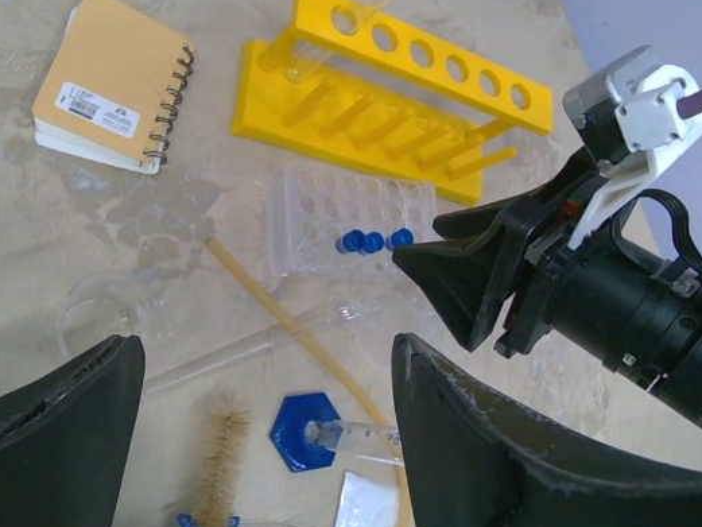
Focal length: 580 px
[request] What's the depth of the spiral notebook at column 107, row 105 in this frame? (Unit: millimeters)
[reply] approx. 375 millimeters
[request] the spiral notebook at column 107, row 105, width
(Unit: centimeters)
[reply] approx. 8.4 centimeters
